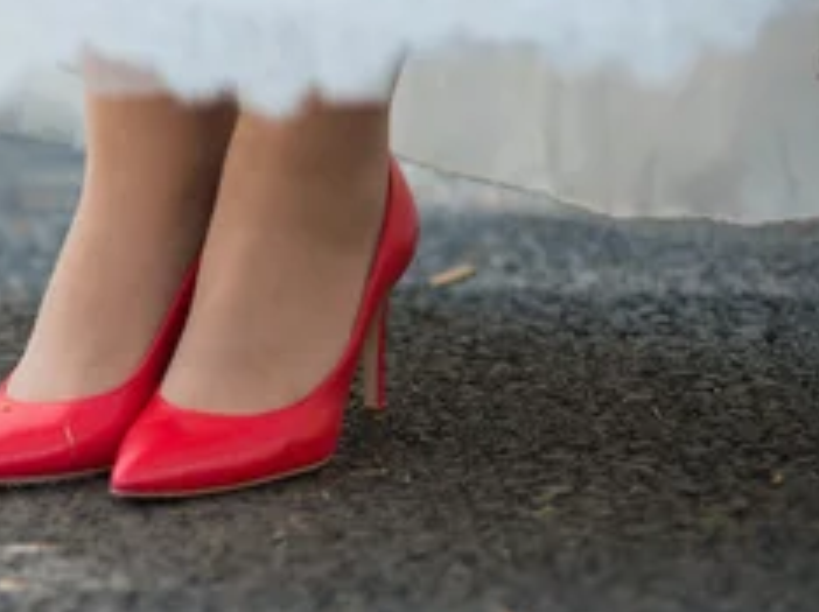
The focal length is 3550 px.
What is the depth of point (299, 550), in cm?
196.2
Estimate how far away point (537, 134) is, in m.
2.359
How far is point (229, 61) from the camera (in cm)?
176.7
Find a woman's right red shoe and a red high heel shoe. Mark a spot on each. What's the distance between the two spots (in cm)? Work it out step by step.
Woman's right red shoe: pixel (61, 424), depth ≈ 206.2 cm
Red high heel shoe: pixel (278, 431), depth ≈ 204.0 cm
Gap in the image plane ≈ 12.4 cm
Depth gap = 206.2 - 204.0 = 2.2 cm
Total distance = √(gap in the image plane² + depth gap²) = √(12.4² + 2.2²) = 12.6 cm
